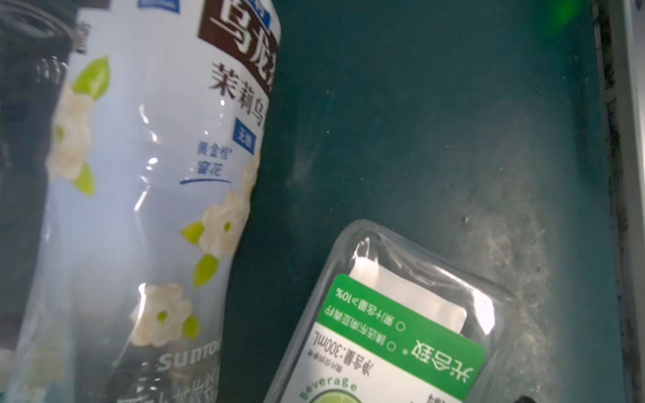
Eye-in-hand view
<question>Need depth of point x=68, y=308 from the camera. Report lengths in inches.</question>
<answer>About 3.9 in.</answer>
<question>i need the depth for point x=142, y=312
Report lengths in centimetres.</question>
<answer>About 9.9 cm.</answer>
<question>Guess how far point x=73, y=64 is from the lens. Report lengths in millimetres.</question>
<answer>About 113 mm.</answer>
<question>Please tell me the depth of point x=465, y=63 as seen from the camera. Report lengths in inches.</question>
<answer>About 5.6 in.</answer>
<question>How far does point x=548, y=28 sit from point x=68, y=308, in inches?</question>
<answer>About 8.2 in.</answer>
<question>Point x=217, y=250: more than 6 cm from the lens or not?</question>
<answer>Yes.</answer>
